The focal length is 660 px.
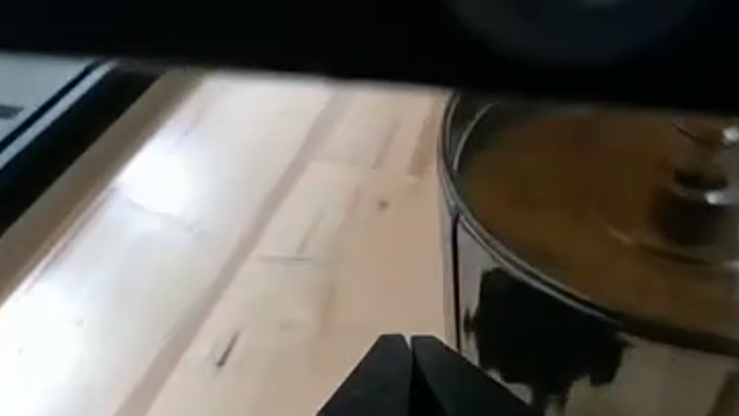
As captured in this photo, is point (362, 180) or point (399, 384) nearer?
point (399, 384)

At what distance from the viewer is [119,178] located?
273 mm

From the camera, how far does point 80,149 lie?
29.5 centimetres

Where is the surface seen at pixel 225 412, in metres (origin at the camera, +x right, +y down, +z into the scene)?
(-0.040, 0.057, 0.179)

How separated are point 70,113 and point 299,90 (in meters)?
0.10

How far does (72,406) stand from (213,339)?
0.147 ft

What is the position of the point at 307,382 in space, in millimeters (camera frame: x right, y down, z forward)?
(-18, 49, 184)

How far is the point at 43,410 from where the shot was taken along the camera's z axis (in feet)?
0.61

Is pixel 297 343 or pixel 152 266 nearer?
pixel 297 343

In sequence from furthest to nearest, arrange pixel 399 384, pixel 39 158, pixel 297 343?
pixel 39 158 → pixel 297 343 → pixel 399 384

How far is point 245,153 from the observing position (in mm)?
276

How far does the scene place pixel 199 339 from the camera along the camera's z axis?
7.90 inches

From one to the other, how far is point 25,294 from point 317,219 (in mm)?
106

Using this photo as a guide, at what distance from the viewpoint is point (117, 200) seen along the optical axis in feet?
0.86

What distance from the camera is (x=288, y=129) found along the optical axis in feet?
0.94

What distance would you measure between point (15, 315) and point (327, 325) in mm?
110

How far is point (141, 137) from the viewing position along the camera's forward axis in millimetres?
297

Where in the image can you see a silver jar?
(672,302)
